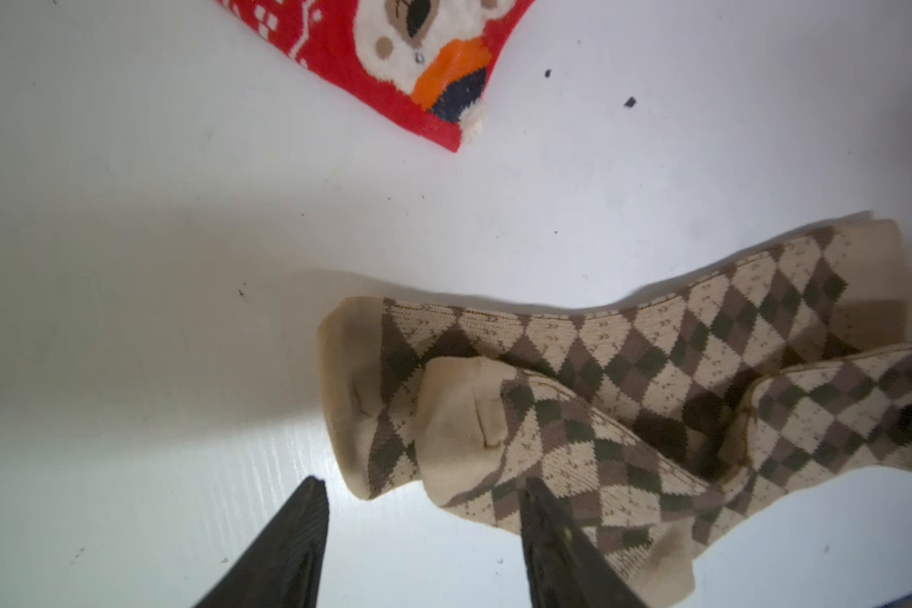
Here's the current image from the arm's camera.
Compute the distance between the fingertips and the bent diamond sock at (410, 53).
14.3 cm.
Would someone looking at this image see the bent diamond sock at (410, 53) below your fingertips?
No.
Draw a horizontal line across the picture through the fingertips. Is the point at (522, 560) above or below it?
Below.
